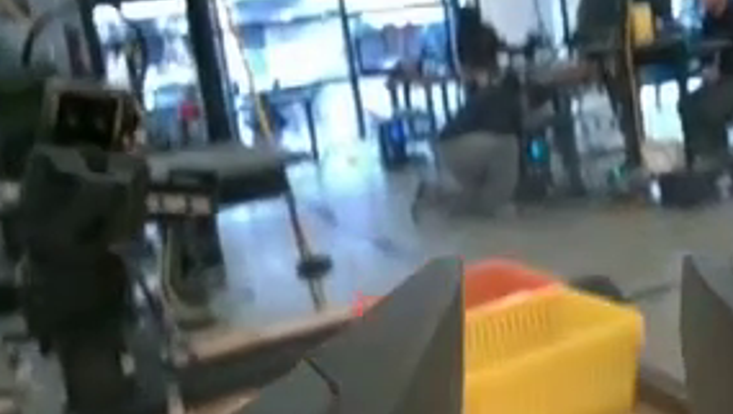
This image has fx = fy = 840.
Tell me if the point at x=39, y=83 is farther away than the point at x=477, y=101.
1) No 2) Yes
1

Tell me the distance from the camera to the point at x=687, y=207.
1) 853 centimeters 2) 455 centimeters
2

Which is closer: the point at x=294, y=32, the point at x=631, y=32?
1) the point at x=294, y=32 2) the point at x=631, y=32
2

distance from the point at x=507, y=14 to the point at x=294, y=32?
1) 141 centimeters 2) 51 centimeters 3) 84 centimeters
1

Quick sanity check: the point at x=659, y=104 more than 1000 centimeters out from the camera?
1) Yes 2) No
2

